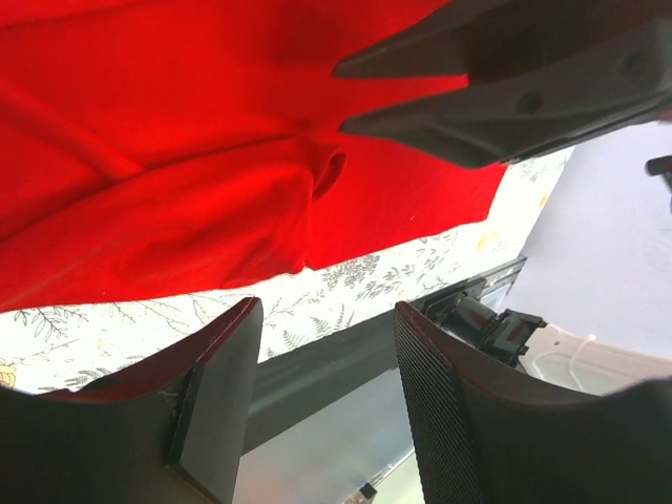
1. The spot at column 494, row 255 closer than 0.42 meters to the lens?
nope
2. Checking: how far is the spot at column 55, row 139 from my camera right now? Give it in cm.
It's roughly 16.0 centimeters from the lens.
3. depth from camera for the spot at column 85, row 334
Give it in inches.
Somewhere near 8.5 inches.
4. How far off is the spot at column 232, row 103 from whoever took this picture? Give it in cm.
Around 20.7 centimeters.
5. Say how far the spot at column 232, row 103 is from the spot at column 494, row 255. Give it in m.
Looks like 0.576 meters.
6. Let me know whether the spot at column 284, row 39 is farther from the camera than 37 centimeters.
nope
